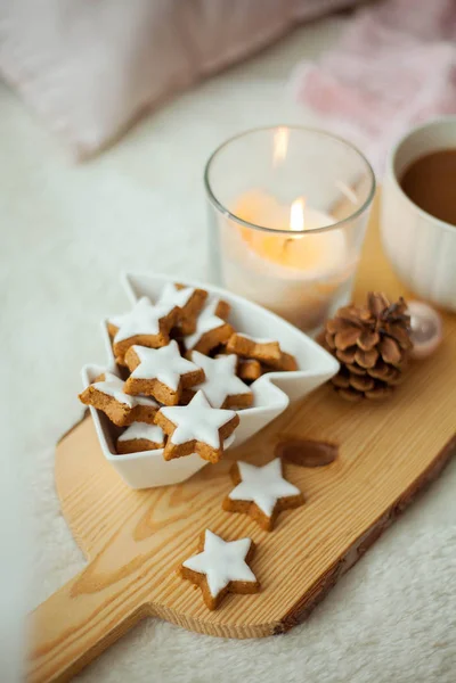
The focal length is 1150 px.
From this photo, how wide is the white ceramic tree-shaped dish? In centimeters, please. I'd put it at 12.4 cm.
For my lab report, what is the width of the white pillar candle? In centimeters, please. About 8.0 cm, judging by the image.
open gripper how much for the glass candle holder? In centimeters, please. I'd put it at 9.5 cm.
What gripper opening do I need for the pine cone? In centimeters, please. Somewhere near 4.8 cm.
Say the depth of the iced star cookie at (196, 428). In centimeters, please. Roughly 57.7 cm.
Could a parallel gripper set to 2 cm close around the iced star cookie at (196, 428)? no
